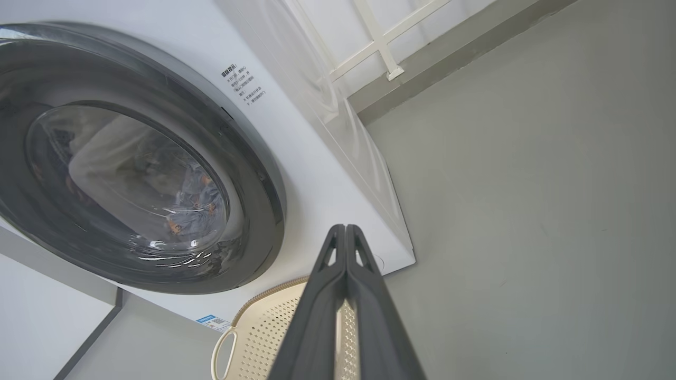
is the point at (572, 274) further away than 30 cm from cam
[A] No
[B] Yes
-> B
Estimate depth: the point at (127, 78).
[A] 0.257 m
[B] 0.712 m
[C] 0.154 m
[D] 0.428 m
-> A
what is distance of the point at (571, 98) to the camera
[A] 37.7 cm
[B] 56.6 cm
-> B
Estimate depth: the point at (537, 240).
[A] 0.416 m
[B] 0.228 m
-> A
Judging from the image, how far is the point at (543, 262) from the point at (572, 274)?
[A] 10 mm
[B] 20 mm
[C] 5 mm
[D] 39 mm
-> D
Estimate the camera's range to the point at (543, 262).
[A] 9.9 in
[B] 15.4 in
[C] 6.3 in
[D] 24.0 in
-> B
